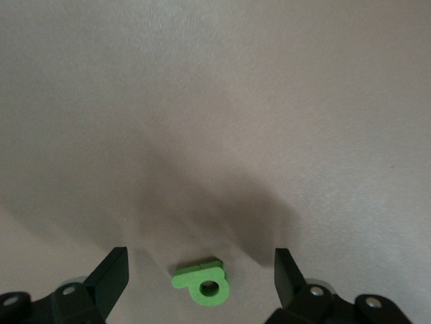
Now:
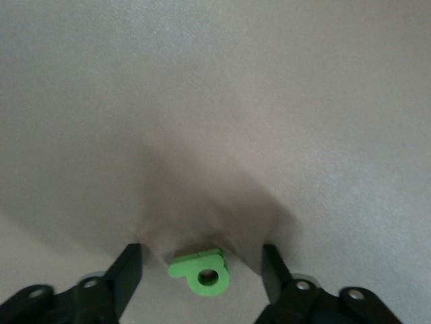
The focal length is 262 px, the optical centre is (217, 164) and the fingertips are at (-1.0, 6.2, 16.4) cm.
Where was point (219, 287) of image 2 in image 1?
[219, 298]
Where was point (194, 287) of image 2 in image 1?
[196, 297]
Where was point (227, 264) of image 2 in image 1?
[227, 276]
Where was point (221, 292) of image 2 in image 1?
[222, 302]
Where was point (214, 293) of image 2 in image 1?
[215, 303]
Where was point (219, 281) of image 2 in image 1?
[220, 291]
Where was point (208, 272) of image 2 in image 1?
[209, 283]
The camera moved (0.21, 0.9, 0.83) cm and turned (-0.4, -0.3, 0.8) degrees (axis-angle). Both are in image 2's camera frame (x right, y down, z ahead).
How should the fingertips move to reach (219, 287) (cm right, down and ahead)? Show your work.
Match in image 1: (219, 298)
Lens distortion: small
Corrected for the turn = (219, 298) rotated by (0.4, 0.3, -0.8) degrees = (222, 296)
Parallax in y = 296 − 287 = 9 px, too small to triangulate
Depth by eye ≈ 14.6 cm
Right of the camera = (x − centre x) × depth ÷ focal length = (219 − 217) × 14.6 ÷ 262 = 0.1 cm
Down from the camera = (y − centre y) × depth ÷ focal length = (287 − 164) × 14.6 ÷ 262 = 6.9 cm
Offset = (right, down, depth) − fingertips = (0.1, 6.9, 14.6) − (-1.0, 6.2, 16.4) = (1.1, 0.7, -1.8) cm
If I closed now, would that point be between the fingertips? yes
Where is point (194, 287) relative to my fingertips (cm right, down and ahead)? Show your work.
Match in image 1: (196, 297)
Lens distortion: small
Corrected for the turn = (196, 297) rotated by (0.4, 0.3, -0.8) degrees = (199, 295)
Parallax in y = 295 − 287 = 8 px, too small to triangulate
Depth by eye ≈ 14.7 cm
Right of the camera = (x − centre x) × depth ÷ focal length = (194 − 217) × 14.7 ÷ 262 = -1.3 cm
Down from the camera = (y − centre y) × depth ÷ focal length = (287 − 164) × 14.7 ÷ 262 = 6.9 cm
Offset = (right, down, depth) − fingertips = (-1.3, 6.9, 14.7) − (-1.0, 6.2, 16.4) = (-0.3, 0.7, -1.7) cm
If I closed now, would that point be between the fingertips? yes
